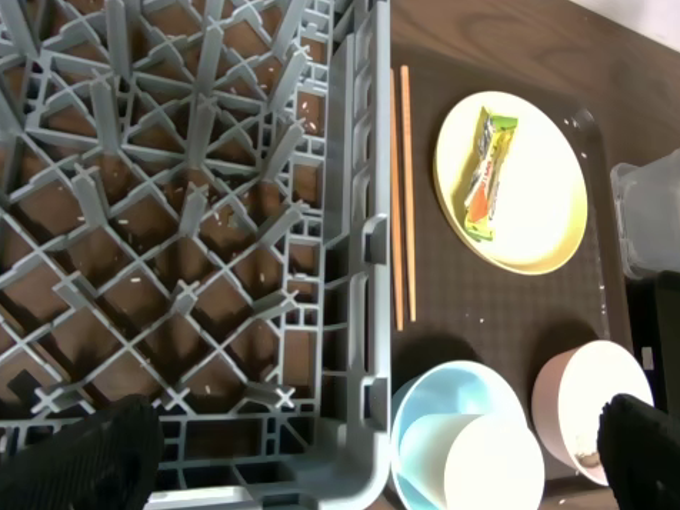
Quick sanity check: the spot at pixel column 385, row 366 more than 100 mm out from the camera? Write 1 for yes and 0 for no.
1

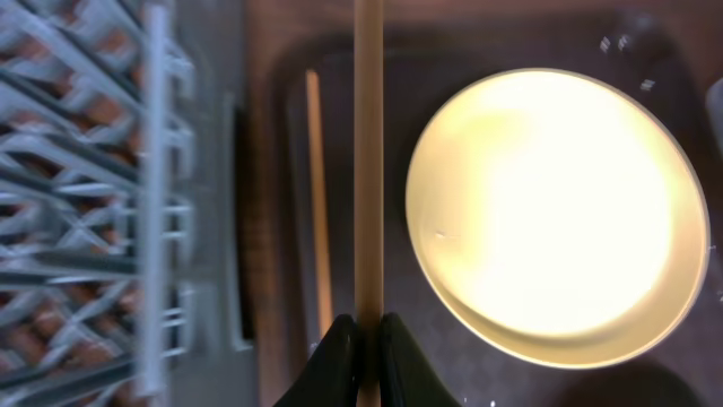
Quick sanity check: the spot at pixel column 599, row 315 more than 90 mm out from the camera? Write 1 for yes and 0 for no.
1

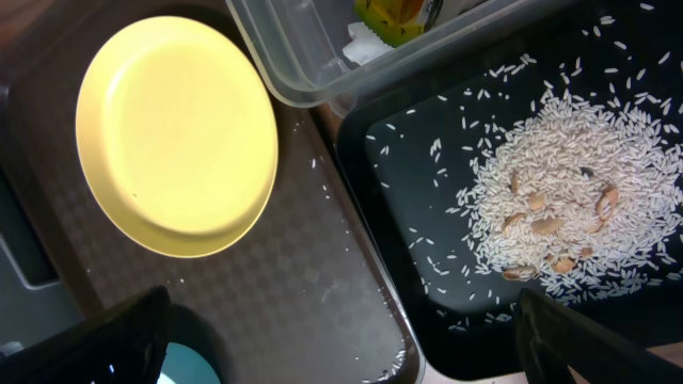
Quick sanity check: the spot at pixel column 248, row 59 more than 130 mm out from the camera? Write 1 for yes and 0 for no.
1

